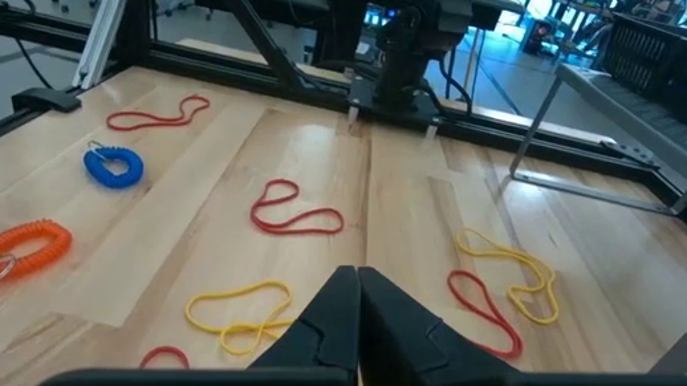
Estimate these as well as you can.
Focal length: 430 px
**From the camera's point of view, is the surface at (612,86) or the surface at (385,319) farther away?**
That would be the surface at (612,86).

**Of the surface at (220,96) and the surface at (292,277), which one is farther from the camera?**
The more distant is the surface at (220,96).

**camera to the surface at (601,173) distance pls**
I'd estimate 60.9cm.

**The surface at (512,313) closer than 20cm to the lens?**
No.

